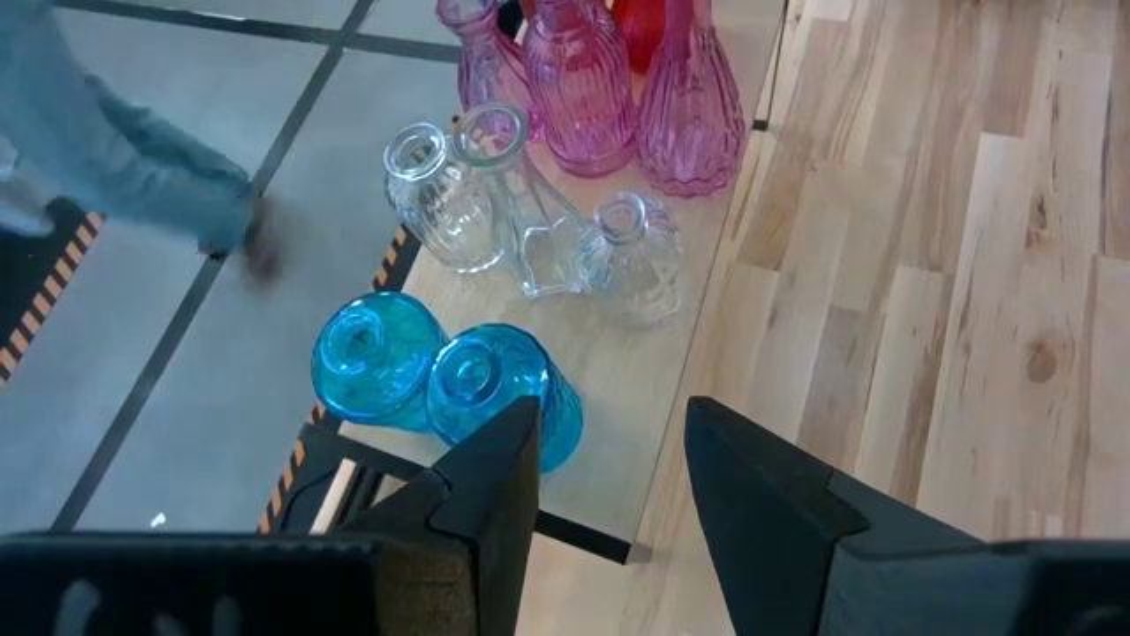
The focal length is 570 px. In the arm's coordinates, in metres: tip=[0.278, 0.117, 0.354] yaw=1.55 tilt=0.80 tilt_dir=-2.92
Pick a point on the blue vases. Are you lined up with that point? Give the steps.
Blue vases: pixel (442, 377)
Spot straight below the gripper: (696, 539)
Error right in the image: about -0.095 m
Error up in the image: about 0.053 m
Image right, in the arm's axes = (cos(yaw), sin(yaw)) = (cos(1.55), sin(1.55)) = (0.021, 1.000)
Image up, in the arm's axes = (-sin(yaw), cos(yaw)) = (-1.000, 0.021)
Move = error right * image right + error up * image up = -0.095 * (0.021, 1.000) + 0.053 * (-1.000, 0.021) = (-0.055, -0.094) m
Target = tip + move = (0.278, 0.117) + (-0.055, -0.094) = (0.223, 0.023) m
Length of the move = sqrt((-0.055)^2 + (-0.094)^2) = 0.109 m
Lined up (within 0.02 m)? 0.109 >= 0.02, so no
